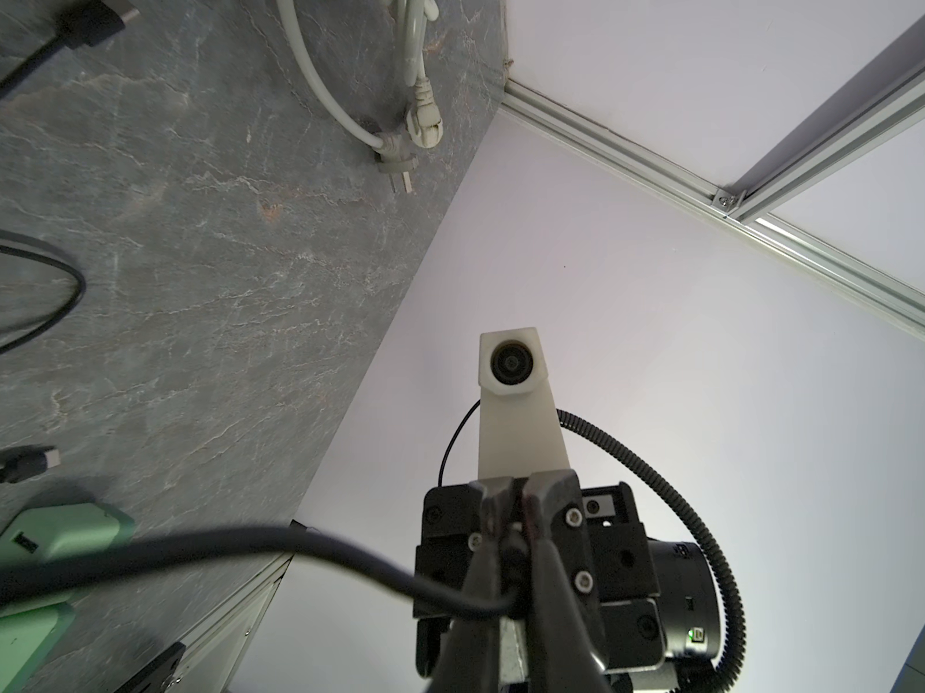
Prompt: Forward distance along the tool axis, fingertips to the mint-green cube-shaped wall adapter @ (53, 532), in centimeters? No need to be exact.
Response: 7cm.

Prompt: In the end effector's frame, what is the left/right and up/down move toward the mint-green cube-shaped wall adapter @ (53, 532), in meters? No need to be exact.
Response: It's 0.22m to the left and 0.07m down in the gripper's frame.

